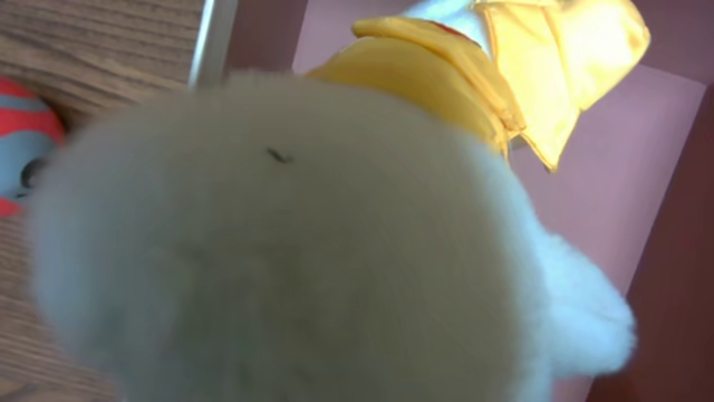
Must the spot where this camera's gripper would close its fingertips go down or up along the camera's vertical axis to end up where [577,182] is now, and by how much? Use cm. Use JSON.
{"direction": "up", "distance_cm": 4.3}

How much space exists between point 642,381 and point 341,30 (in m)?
0.204

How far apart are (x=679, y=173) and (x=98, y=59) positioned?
0.271m

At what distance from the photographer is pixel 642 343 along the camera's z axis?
0.164 metres

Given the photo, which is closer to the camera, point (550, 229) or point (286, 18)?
point (286, 18)

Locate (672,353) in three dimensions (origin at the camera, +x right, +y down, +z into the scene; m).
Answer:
(0.130, 0.063, 0.149)

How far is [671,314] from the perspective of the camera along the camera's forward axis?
15.4 cm

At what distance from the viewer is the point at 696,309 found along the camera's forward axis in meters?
0.144

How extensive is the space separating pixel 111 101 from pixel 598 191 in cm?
23.1

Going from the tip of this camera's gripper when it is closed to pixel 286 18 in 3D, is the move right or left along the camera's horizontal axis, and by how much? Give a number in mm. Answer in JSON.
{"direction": "left", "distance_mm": 28}

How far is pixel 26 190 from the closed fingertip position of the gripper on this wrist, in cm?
13.4

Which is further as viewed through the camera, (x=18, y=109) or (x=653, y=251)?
(x=653, y=251)

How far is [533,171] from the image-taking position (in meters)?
0.170

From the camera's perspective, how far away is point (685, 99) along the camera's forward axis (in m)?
0.168

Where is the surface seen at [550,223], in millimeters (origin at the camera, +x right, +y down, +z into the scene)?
(93, 10, 174)

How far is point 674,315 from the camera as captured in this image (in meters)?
0.153

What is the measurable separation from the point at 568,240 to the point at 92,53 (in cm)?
23.7

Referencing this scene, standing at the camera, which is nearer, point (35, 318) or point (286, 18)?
point (286, 18)

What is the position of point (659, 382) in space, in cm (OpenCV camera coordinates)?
(12.7, 7.6, 15.1)

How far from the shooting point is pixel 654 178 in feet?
0.566

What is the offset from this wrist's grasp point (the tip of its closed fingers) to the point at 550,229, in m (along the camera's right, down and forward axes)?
(0.094, -0.020, 0.080)

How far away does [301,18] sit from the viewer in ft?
0.510

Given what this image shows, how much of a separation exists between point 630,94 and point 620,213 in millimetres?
56

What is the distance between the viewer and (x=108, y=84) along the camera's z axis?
161 millimetres
